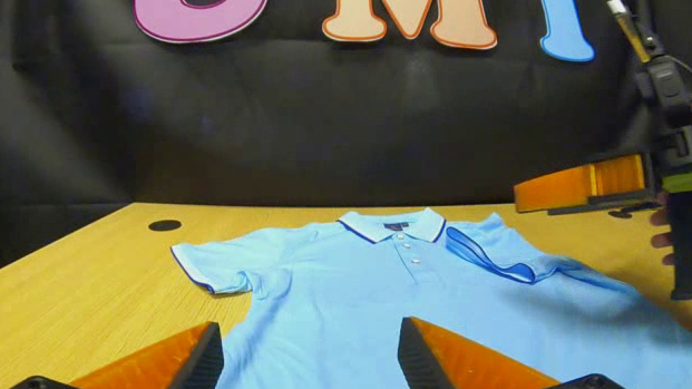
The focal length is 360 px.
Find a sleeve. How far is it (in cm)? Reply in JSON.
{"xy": [222, 265], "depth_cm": 39.3}
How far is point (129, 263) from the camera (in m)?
0.390
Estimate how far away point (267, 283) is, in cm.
35.2
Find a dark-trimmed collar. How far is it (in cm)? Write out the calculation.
Location: (426, 221)
Endpoints: (344, 225), (444, 225)
Apparent span = 444 - 344 = 100 px
Actual span: about 15.2 cm
Depth = focal length * actual span / apparent span = 360 * 15.2 / 100 = 54.7 cm
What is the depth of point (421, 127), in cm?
63.0
